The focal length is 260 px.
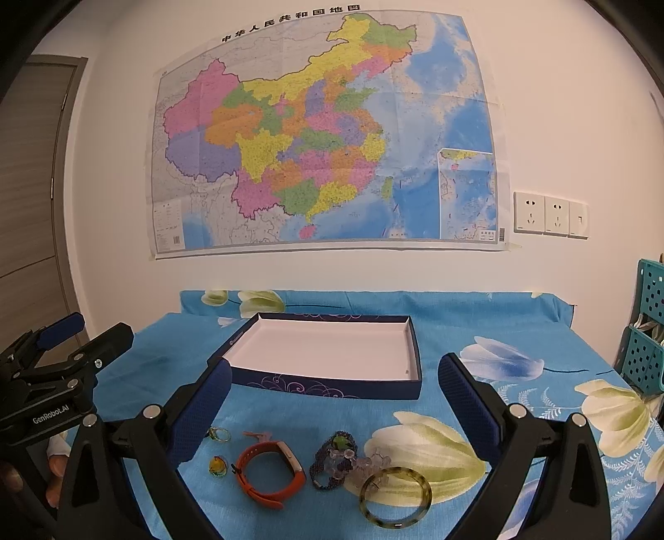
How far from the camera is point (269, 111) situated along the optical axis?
46.1 centimetres

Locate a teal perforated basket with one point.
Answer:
(648, 328)

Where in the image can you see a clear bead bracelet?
[369, 463]

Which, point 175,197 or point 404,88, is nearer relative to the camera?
point 404,88

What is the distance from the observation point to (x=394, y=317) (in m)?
0.45

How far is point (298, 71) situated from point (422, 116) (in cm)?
29.6

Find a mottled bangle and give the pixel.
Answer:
[395,497]

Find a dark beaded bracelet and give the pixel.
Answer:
(332, 461)

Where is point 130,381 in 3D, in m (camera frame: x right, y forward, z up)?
(-0.333, 0.298, -0.155)

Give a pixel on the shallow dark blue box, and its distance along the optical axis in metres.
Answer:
(328, 389), 0.297 metres

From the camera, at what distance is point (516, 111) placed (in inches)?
13.87

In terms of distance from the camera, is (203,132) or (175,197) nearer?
(203,132)

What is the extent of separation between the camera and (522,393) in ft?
0.81

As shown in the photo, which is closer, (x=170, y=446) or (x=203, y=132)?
(x=170, y=446)

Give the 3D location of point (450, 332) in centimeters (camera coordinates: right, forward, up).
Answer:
(21.2, 42.3, -8.3)

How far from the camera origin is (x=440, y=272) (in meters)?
0.50

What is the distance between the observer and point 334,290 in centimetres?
55.9

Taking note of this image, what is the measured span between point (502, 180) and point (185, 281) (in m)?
0.84

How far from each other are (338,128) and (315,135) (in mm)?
50

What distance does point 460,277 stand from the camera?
0.50 metres

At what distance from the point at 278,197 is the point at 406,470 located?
0.53 metres

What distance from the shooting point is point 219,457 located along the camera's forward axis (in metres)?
0.20
